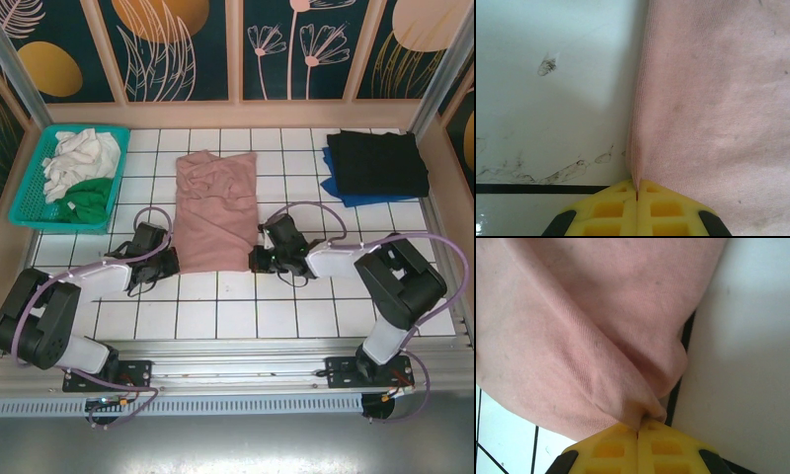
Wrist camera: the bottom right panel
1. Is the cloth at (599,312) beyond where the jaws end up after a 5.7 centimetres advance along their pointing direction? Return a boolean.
false
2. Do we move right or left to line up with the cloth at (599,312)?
Relative to my fingers, the cloth at (599,312) is on my left.
